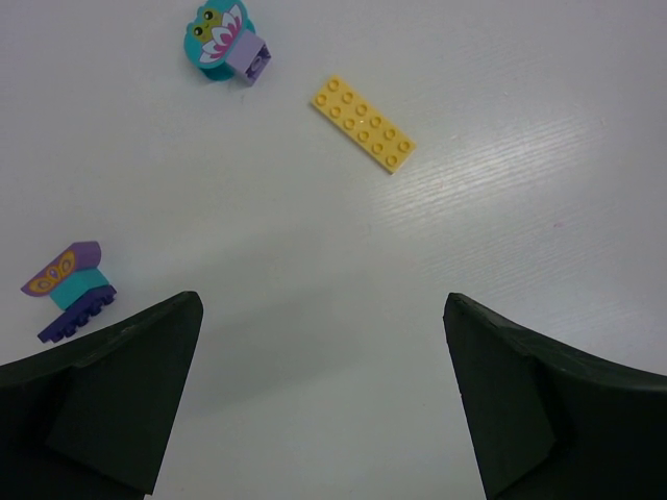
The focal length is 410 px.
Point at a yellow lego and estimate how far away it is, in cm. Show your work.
Pixel: (337, 99)
Endpoints: (322, 88), (405, 160)
Apparent span = sqrt((405 - 322)^2 + (160 - 88)^2) = 110 px
Real span ≈ 9.4 cm
Depth = focal length * real span / apparent span = 410 * 9.4 / 110 = 35.0 cm
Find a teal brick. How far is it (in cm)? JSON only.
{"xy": [79, 281], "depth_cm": 34.1}
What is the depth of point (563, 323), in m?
0.361
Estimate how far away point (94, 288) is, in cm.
34.9
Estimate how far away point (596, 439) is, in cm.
6.3
